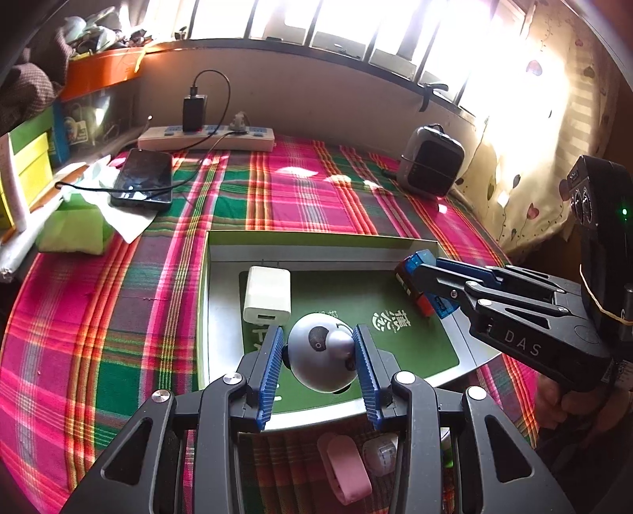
Roughly how far is pixel (380,259) from pixel (489,429) in the actual scene? 20.8 cm
Roughly how far is pixel (225,98) from pixel (266,266) in the actual scene? 46.6 cm
Roughly how far is pixel (399,285) from pixel (232,68) in the actual scene? 54.8 cm
I'd like the distance from the camera to pixel (489,429). 4.8 cm
Camera distance of pixel (399,285)? 24.1 cm
How far away from the viewer does pixel (225,98) sit? 42.3 cm
